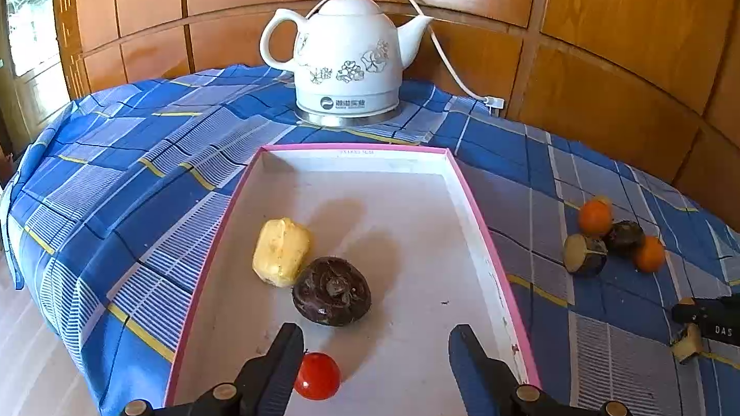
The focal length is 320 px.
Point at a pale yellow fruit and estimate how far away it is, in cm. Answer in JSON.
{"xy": [283, 243], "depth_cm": 20.0}
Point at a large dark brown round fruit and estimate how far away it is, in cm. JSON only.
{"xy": [329, 292], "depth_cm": 17.8}
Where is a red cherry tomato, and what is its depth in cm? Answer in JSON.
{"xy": [318, 379], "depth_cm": 14.4}
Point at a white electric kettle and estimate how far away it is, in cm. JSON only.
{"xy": [350, 59], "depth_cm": 33.2}
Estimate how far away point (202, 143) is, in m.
0.349
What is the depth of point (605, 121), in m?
0.422
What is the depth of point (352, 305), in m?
0.177
